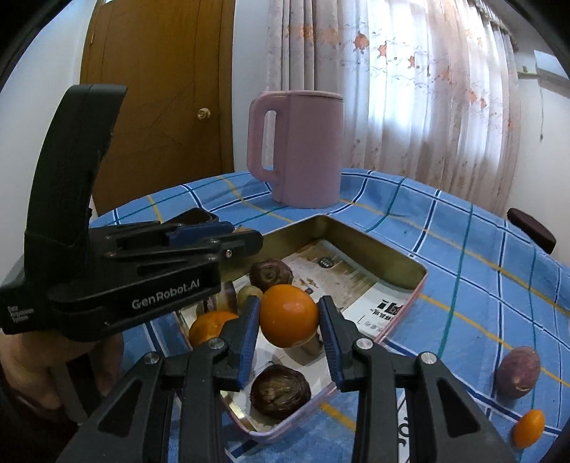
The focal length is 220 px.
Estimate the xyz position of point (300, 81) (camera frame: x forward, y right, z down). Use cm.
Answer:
(73.4, 5.8, -69.5)

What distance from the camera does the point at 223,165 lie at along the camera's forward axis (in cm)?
100.0

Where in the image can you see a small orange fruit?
[528, 432]

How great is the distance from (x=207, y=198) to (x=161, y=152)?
2.312ft

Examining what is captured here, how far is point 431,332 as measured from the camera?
16.4 centimetres

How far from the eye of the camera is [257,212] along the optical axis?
370mm

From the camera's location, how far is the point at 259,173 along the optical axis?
368 mm

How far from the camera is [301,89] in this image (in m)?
0.759

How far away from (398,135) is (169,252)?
127.3 cm

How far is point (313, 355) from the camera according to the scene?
0.156 metres

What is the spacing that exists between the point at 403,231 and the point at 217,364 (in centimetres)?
34.5

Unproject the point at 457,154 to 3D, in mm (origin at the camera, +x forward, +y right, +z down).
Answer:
(1047, 1151, -617)

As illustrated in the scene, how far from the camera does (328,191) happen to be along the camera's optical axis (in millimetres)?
390

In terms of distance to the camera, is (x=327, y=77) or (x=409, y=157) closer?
(x=327, y=77)

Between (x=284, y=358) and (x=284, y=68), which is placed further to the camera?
(x=284, y=68)

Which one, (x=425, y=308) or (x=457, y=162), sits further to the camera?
(x=457, y=162)

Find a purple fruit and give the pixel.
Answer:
(518, 368)

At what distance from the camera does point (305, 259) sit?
0.850ft

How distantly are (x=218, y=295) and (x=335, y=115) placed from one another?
0.332 metres
